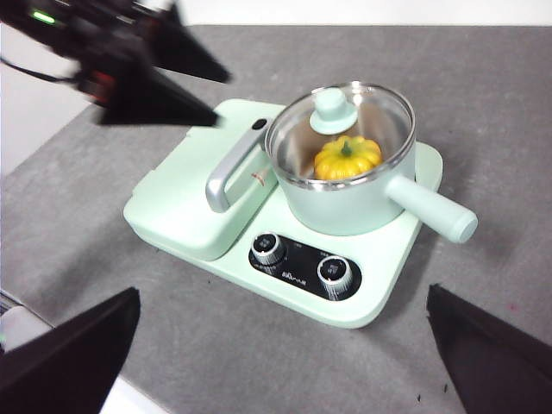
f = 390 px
Operator: Tell me the distance from the camera to pixel 209,46. I need it in millimeters. Tell me briefly.
Robot: Looks like 947 mm.
Operator: Which sits in front relative to the camera, pixel 452,357 or pixel 111,165? Tell me briefly.
Robot: It looks like pixel 452,357 is nearer.
Operator: Where along the depth axis is pixel 268,60, counting from the camera in millimeters? Tell me briefly.
Robot: Close to 826 mm.
Operator: the depth at pixel 273,134 in millimeters? Tell me briefly.
Robot: Approximately 437 mm.
Operator: How far is pixel 131,310 from me, looking through this camera in millimeters? Tell me briefly.
Robot: Somewhere near 118 mm.
Operator: What distance is pixel 279,313 from the camera at in millimeters? Tell me briefly.
Robot: The camera is 451 mm from pixel 279,313.
